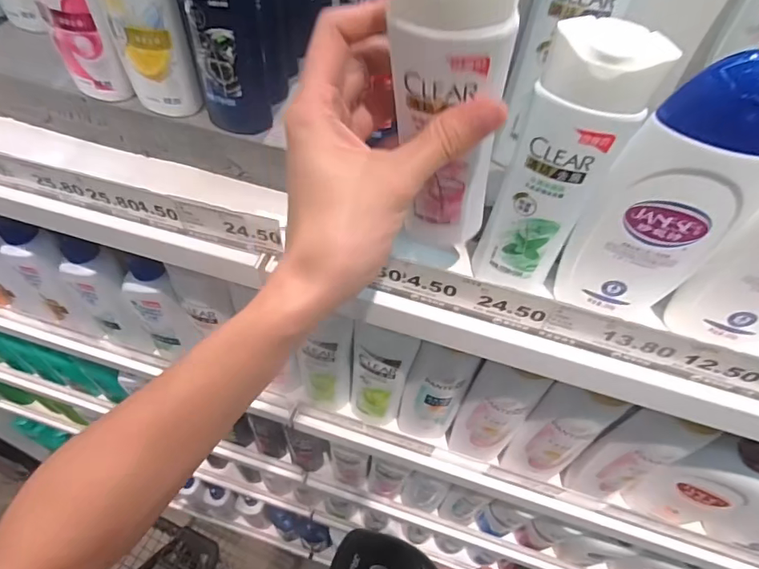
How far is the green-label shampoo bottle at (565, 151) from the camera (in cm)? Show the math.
Opposite edges: (631, 22), (480, 278)
Physical span ~ 18.5 cm
Span in the image = sqrt((631 - 480)**2 + (278 - 22)**2) = 297 px
Focal length ~ 470 px
Distance from the camera = focal length * physical span / span in the image = 470 * 18.5 / 297 = 29.3 cm
